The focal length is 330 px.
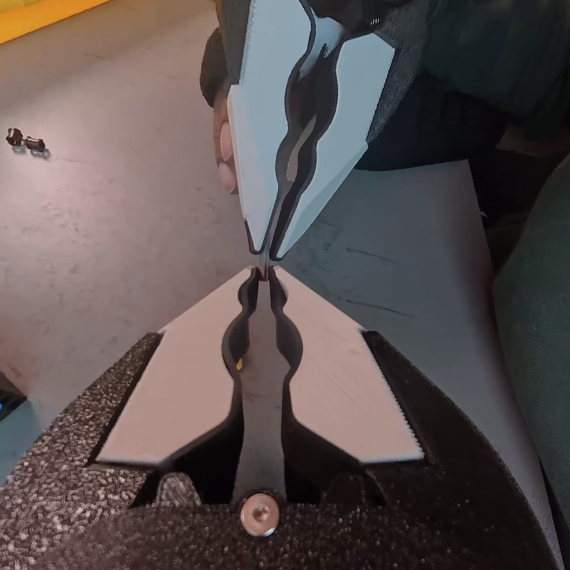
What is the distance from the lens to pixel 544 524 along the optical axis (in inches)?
6.34

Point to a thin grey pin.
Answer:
[262, 262]

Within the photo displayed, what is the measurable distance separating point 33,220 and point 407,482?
21.4 cm

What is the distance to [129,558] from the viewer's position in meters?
0.044

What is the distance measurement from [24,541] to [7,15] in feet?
1.045

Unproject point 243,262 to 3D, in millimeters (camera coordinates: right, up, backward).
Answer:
(-25, 12, -196)

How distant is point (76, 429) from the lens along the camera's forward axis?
0.065 metres

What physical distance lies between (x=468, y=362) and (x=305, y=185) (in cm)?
14.2

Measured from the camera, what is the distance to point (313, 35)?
0.138 m

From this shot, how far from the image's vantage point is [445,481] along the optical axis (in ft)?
0.197

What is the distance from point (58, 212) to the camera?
18.5 cm

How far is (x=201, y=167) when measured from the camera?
0.735 feet

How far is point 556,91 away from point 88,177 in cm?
36.4

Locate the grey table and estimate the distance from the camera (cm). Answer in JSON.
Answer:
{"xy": [114, 251], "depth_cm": 18.1}

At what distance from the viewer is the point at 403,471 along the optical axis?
2.43 inches

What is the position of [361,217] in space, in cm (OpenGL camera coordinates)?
(5.2, 4.5, -23.4)
